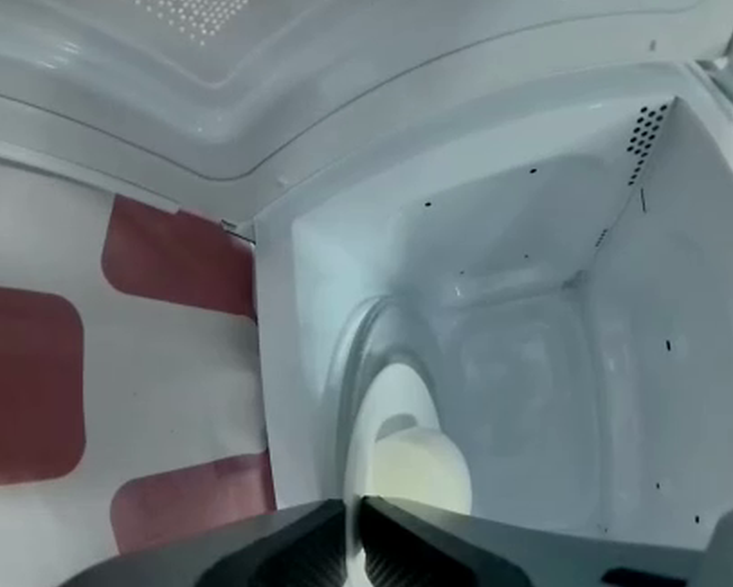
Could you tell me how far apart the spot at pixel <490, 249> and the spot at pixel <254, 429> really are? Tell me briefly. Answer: Just about 0.228 meters.
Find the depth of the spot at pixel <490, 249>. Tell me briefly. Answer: Estimated at 0.232 meters.
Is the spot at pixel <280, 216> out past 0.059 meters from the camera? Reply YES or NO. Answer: YES
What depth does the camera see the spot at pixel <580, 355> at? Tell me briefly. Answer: Around 0.256 meters.
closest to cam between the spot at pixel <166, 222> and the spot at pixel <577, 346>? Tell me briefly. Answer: Closer: the spot at pixel <166, 222>
